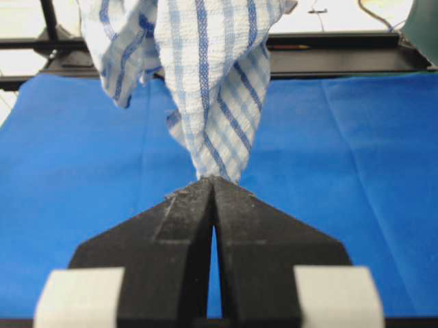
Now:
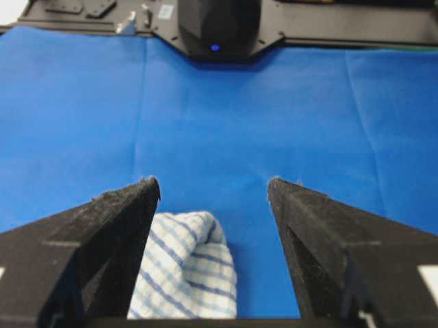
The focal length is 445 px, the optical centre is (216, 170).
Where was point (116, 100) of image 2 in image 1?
[125, 126]
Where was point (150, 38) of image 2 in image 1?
[153, 79]
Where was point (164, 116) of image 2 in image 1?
[167, 135]
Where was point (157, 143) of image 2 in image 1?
[162, 155]
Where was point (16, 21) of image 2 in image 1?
[37, 72]
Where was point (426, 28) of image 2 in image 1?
[393, 61]
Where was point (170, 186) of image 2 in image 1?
[175, 186]
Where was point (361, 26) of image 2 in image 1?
[336, 63]
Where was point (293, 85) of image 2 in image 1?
[279, 107]
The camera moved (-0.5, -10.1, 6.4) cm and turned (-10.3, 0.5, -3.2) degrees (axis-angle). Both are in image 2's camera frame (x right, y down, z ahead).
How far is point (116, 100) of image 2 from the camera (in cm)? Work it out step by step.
In image 1: (125, 126)
Lens distortion: small
Corrected for the turn = (125, 126) rotated by (10.3, -0.5, 3.2) degrees = (123, 37)
Disparity in y = 37 - 100 = -63 px
Pixels from centre = 37 - 170 = -133 px
Depth = (focal length * move down - pixels from centre * move ahead) / disparity = (445 * (-10.1) - (-133) * 6.4) / (-63) = (-4494.5 - (-851.2)) / (-63) = -3643.3 / (-63) = 57.8 cm
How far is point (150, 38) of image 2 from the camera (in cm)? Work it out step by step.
In image 1: (153, 79)
Lens distortion: small
Corrected for the turn = (153, 79) rotated by (10.3, -0.5, 3.2) degrees = (153, -12)
Disparity in y = -12 - 38 = -50 px
Pixels from centre = -12 - 170 = -182 px
Depth = (focal length * move down - pixels from centre * move ahead) / disparity = (445 * (-10.1) - (-182) * 6.4) / (-50) = (-4494.5 - (-1164.8)) / (-50) = -3329.7 / (-50) = 66.6 cm
